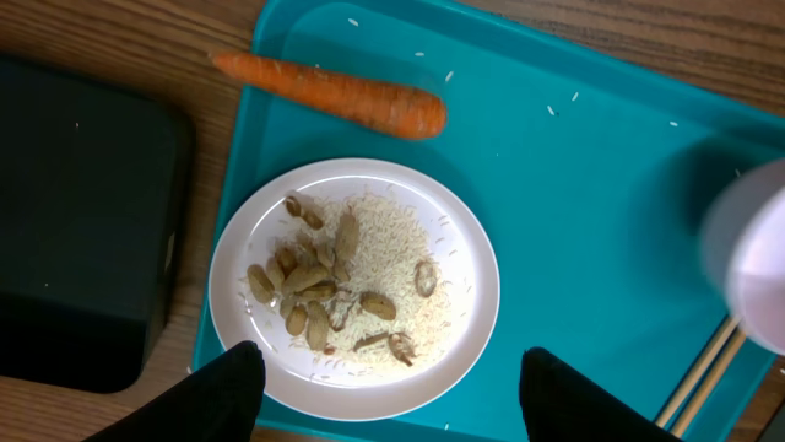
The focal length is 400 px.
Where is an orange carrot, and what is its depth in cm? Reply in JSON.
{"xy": [396, 109], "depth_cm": 21.8}
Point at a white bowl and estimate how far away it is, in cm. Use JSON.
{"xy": [334, 394], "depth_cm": 28.8}
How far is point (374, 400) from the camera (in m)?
0.29
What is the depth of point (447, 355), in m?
0.28
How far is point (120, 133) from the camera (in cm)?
23.6
